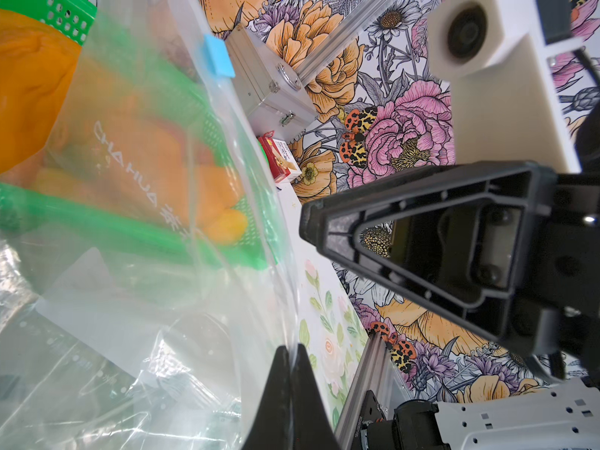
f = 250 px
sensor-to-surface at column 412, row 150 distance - 26 in
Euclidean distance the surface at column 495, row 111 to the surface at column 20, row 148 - 12 in
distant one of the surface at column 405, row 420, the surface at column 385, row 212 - The surface at column 405, row 420
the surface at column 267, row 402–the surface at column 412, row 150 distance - 28 in
